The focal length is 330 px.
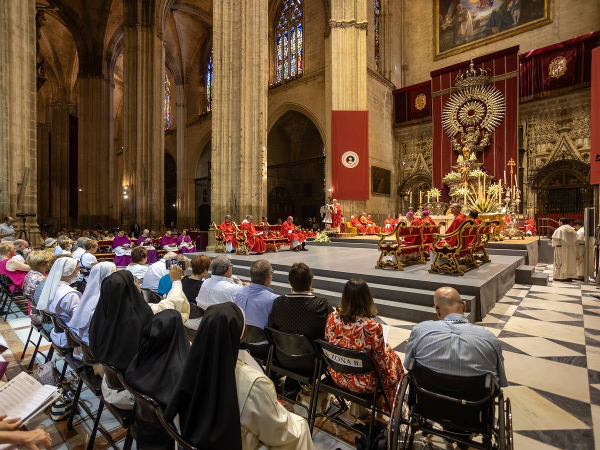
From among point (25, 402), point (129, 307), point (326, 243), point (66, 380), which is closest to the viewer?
point (25, 402)

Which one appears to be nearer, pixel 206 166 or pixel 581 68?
pixel 581 68

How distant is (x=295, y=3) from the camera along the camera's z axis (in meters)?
19.6

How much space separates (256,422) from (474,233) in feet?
20.6

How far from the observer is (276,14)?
20444 mm

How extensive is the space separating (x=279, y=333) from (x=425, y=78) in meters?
20.4

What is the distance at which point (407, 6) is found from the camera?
19319mm

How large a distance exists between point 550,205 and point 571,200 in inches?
28.0

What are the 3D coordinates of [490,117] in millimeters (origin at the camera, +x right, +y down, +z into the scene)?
(8453, -4787, 14910)

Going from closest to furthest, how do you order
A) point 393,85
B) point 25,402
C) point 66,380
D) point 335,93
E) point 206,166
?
1. point 25,402
2. point 66,380
3. point 335,93
4. point 393,85
5. point 206,166

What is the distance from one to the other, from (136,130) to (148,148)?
109cm

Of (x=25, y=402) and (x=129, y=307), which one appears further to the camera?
(x=129, y=307)

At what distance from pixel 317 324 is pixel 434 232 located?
629 centimetres

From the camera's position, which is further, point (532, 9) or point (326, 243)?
point (532, 9)

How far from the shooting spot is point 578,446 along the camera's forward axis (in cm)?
200

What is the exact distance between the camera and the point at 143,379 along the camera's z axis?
1445 millimetres

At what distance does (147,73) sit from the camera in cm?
1681

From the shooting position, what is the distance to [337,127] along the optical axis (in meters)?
14.5

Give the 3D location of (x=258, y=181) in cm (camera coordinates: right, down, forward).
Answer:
(-154, -160, 1196)

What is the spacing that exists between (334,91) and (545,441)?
599 inches

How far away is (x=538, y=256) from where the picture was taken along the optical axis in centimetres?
1110

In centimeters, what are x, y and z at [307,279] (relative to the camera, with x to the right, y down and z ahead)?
(5, 39, 237)

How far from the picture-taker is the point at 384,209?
17.7 m
